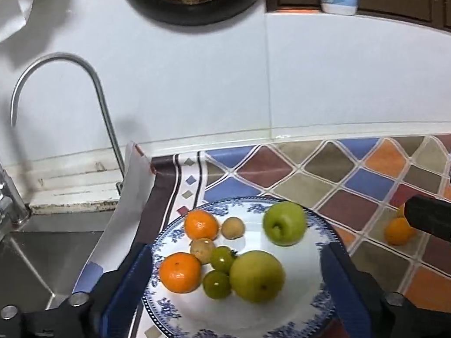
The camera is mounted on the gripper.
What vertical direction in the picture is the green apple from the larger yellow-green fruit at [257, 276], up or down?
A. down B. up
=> B
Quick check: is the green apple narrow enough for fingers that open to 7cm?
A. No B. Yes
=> B
